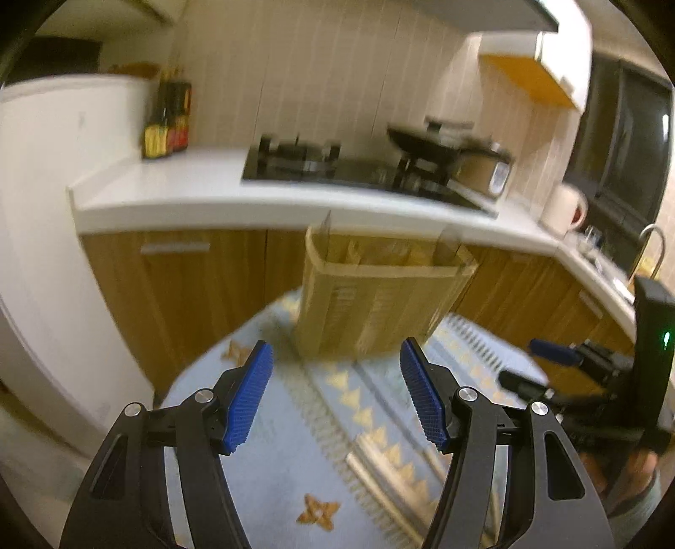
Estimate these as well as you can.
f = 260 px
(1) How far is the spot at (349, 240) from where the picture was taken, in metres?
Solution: It's roughly 0.285 m from the lens.
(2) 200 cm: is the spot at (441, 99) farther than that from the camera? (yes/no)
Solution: no
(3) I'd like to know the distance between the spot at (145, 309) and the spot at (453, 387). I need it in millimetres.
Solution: I get 617 mm.
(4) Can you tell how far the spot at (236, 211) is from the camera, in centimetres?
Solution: 39.7 cm, roughly.
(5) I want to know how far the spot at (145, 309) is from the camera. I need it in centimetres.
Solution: Somewhere near 46.9 cm.
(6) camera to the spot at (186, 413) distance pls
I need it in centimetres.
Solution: Estimated at 6.5 cm.
